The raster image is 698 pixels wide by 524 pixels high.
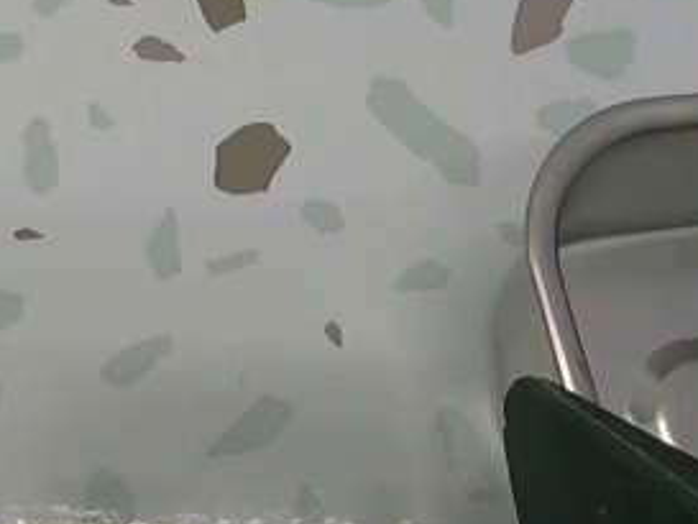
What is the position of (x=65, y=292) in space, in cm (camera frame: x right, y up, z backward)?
(-5.6, -0.6, -19.4)

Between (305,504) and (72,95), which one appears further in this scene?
(72,95)

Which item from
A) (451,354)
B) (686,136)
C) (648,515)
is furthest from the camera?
(451,354)

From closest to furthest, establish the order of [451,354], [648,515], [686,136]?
[648,515], [686,136], [451,354]

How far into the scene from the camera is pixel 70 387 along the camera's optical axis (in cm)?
18.7

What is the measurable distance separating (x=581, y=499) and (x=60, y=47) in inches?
5.88

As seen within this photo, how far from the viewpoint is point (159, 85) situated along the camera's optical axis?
0.216 meters

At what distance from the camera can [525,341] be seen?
20.7 cm

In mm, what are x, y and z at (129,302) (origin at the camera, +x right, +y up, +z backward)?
(-44, -8, -195)

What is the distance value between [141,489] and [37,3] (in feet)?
0.363

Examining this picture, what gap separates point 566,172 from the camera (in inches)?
6.77

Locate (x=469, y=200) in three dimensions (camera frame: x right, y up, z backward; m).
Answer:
(0.025, 0.013, -0.218)

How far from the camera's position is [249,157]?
212 millimetres

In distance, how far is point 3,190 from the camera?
200 mm

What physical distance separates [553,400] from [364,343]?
67 mm

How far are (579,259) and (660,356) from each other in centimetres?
2.5

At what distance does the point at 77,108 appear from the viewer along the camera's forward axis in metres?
0.210

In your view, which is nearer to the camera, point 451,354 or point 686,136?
point 686,136

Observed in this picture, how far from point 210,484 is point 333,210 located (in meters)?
0.062

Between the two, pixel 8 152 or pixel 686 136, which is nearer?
pixel 686 136

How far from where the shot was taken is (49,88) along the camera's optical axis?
21.1 centimetres

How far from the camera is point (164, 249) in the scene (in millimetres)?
201

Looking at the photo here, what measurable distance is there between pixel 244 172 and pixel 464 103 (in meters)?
0.052
